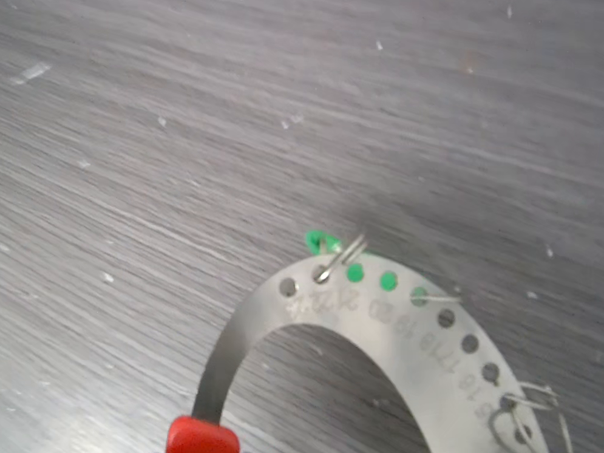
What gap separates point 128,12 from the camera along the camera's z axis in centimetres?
19.0

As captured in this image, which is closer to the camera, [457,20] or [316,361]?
[316,361]

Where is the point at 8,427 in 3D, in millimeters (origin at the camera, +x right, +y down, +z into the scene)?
(-131, 86, 155)

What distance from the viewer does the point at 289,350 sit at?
0.157m

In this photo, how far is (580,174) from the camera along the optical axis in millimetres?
165

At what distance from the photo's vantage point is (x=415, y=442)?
0.150 m

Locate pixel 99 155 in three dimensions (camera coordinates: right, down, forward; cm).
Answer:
(-9.6, -3.2, 17.7)

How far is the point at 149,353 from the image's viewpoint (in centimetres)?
15.9

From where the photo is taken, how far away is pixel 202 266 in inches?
6.47

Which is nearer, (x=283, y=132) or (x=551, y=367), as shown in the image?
(x=551, y=367)

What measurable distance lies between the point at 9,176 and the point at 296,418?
0.172 m

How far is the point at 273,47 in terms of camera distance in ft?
0.593

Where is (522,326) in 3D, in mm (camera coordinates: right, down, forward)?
(69, 31, 156)

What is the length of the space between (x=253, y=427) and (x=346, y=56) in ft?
0.467

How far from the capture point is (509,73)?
17.3cm

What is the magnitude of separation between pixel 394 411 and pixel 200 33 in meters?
0.166

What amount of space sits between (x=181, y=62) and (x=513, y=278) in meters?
0.154

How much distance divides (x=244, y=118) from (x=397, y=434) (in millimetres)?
127

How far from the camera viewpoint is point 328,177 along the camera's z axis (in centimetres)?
16.9

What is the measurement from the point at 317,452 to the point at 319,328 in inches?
1.61
